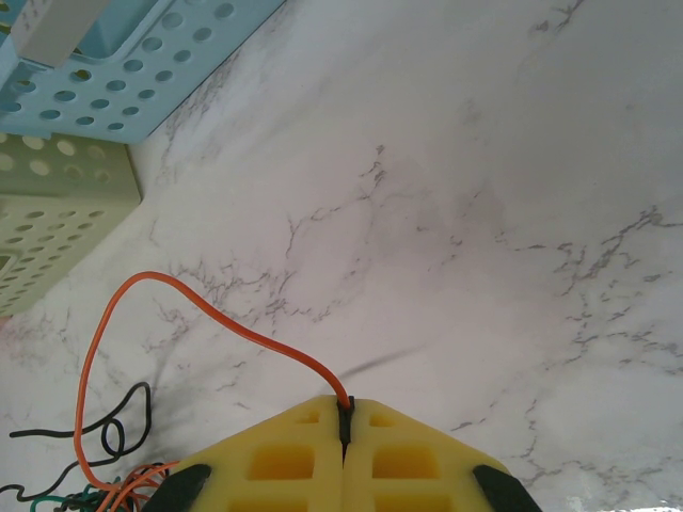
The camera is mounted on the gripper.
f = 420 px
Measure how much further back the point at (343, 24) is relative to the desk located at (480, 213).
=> 25 millimeters
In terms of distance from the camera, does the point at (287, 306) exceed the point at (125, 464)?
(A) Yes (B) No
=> B
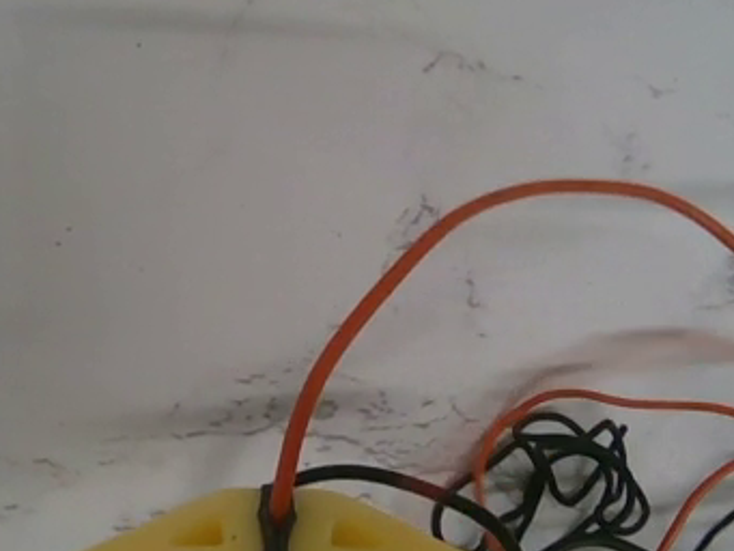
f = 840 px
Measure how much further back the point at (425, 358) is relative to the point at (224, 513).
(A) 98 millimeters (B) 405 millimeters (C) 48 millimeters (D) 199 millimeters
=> A
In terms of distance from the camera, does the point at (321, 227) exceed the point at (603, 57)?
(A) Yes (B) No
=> B
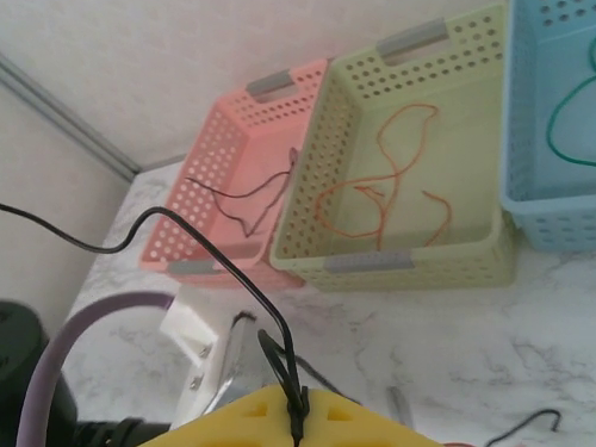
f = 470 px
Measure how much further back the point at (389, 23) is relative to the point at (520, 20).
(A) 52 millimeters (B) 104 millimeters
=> B
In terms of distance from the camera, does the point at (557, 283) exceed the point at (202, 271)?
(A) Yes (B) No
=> B
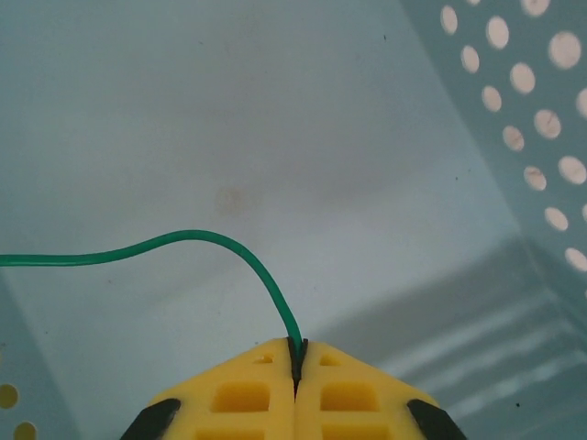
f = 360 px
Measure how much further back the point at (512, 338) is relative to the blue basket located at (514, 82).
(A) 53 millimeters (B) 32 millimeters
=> B
